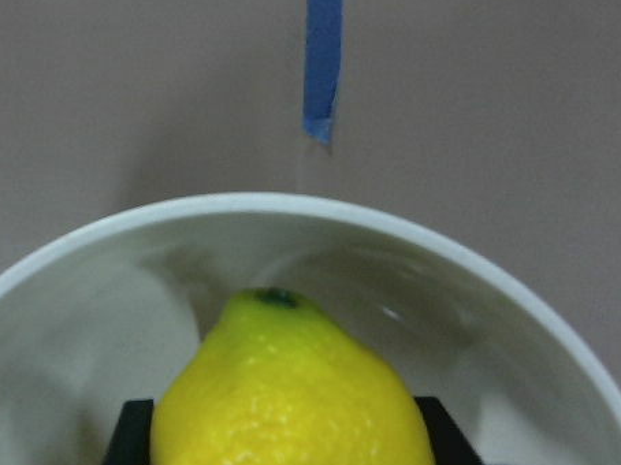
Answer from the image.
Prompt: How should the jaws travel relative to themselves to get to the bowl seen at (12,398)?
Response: 2.5 in to the left, 0.4 in up and 0.3 in back

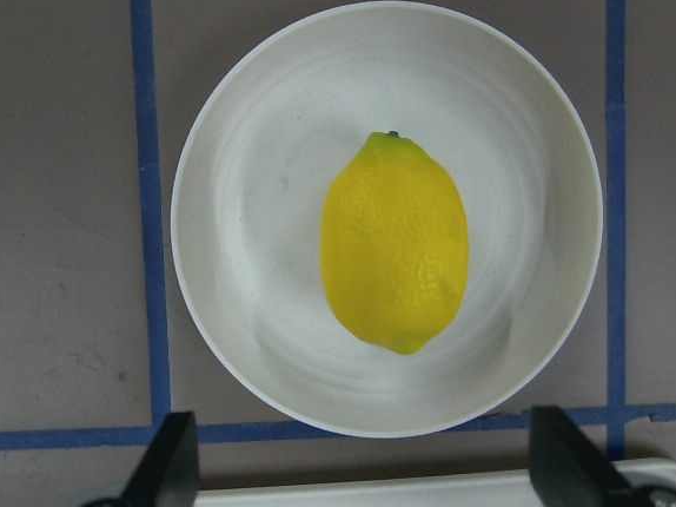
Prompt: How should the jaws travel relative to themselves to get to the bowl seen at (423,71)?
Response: 1.5 in to the right, 4.7 in up and 4.5 in forward

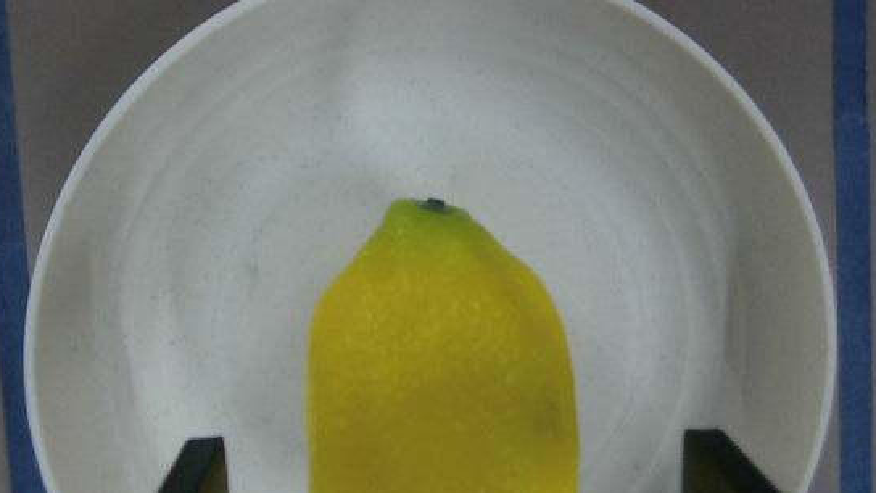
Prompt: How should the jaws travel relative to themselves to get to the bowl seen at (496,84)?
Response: 0.6 in to the right, 3.1 in up and 1.8 in forward

